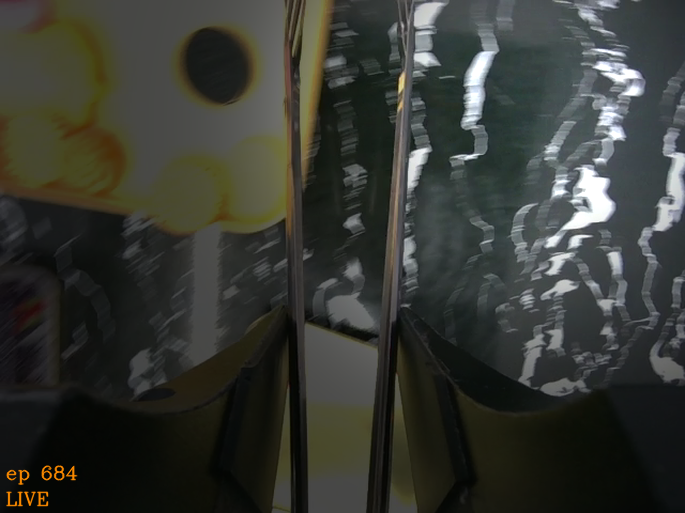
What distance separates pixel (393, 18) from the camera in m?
0.265 m.
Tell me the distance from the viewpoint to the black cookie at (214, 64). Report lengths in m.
0.269 m.
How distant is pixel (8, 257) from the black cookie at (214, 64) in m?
0.206 m.
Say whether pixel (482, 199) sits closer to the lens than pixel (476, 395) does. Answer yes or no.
No.
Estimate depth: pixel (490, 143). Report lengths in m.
0.279 m.
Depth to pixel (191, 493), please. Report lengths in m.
0.060 m.
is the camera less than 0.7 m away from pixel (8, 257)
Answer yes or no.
Yes.
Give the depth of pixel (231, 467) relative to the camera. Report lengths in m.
0.070 m.
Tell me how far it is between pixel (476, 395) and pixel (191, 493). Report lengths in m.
0.047 m.
